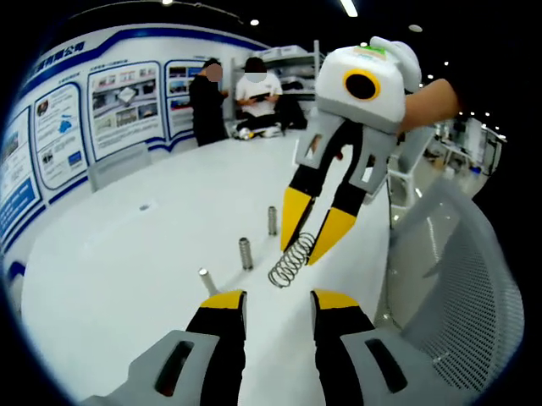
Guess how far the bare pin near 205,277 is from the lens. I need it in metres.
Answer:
0.190 m.
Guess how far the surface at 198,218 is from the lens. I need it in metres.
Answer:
0.388 m.
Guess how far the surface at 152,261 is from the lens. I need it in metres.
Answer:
0.265 m.
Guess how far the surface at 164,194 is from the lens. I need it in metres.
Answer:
0.502 m.
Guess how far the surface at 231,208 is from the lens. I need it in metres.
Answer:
0.423 m.
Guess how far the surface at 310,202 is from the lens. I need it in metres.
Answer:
0.134 m.
